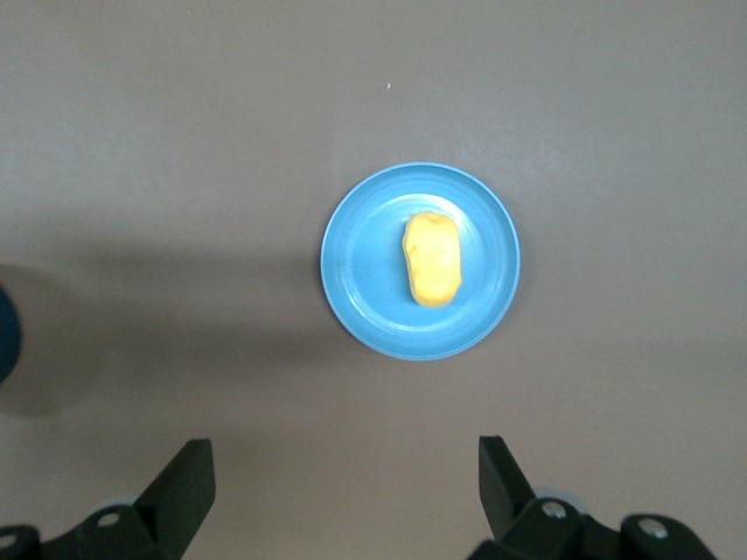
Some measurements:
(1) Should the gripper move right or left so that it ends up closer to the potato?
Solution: right
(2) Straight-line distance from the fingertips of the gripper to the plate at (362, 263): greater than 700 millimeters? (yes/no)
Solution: no
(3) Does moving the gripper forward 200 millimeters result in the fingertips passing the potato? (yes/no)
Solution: no
